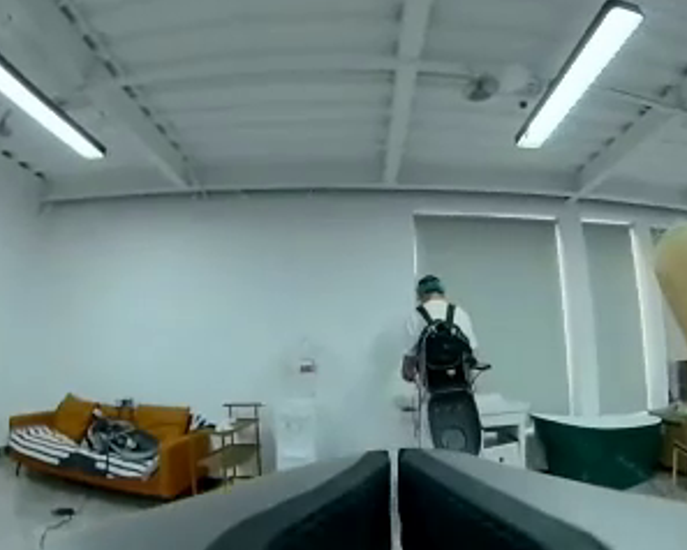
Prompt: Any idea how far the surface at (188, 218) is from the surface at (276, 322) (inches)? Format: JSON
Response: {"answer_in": 50.5}

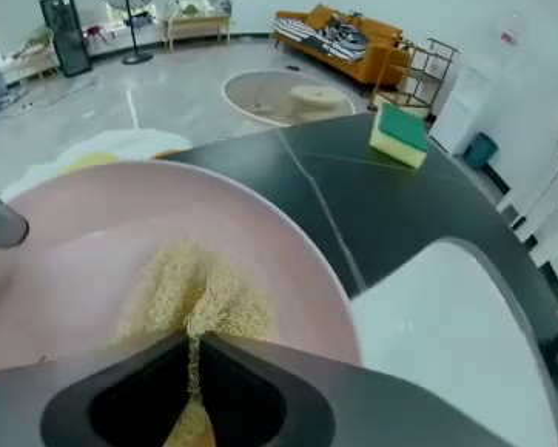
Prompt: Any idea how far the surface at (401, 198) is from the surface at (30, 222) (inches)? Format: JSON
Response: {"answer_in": 11.7}

